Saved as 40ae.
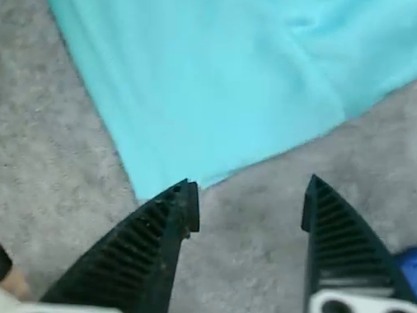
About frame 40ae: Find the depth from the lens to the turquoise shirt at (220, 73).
172 millimeters
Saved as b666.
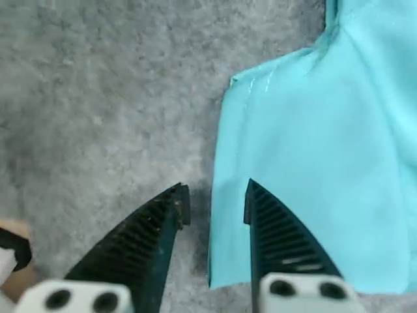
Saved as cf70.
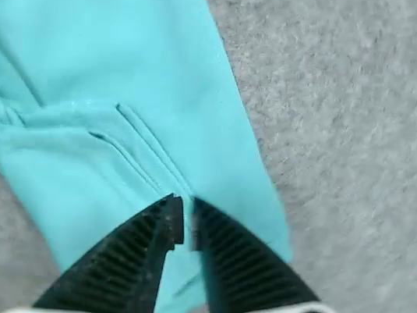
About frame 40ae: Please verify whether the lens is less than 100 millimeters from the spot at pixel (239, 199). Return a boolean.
false
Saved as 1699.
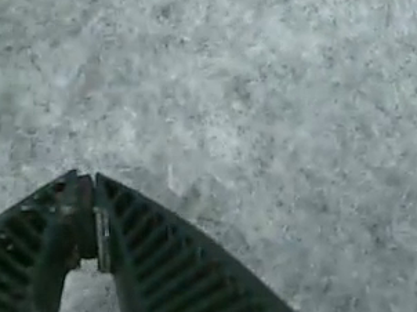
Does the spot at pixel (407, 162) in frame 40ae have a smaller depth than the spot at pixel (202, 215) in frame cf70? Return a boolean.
false
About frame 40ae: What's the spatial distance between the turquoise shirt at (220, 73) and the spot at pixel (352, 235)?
100 millimeters
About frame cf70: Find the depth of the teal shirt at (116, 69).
176 millimeters
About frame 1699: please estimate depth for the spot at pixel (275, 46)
183 millimeters
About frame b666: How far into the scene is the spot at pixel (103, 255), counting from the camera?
89 millimeters
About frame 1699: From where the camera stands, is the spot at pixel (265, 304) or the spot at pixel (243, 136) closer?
the spot at pixel (265, 304)
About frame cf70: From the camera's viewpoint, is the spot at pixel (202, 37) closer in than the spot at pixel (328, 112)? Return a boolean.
true
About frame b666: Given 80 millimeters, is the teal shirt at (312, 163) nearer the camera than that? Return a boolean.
false
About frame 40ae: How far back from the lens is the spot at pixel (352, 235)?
99 millimeters
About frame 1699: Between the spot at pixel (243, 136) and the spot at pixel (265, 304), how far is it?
84 millimeters
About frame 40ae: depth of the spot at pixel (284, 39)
171 millimeters
